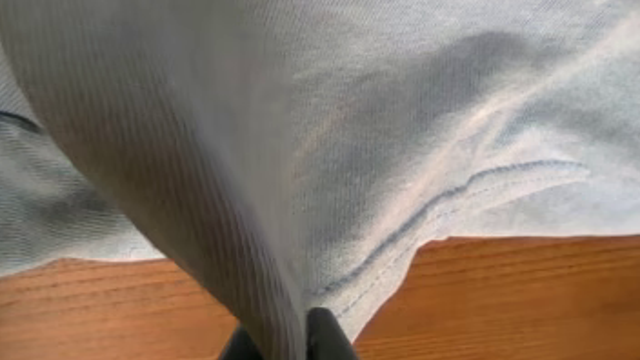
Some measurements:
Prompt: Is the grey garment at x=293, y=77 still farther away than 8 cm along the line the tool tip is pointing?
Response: No.

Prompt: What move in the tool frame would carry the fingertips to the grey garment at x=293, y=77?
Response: Right by 0.1 cm, up by 2.8 cm, forward by 3.9 cm.

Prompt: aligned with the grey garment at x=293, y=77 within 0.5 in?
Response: No.

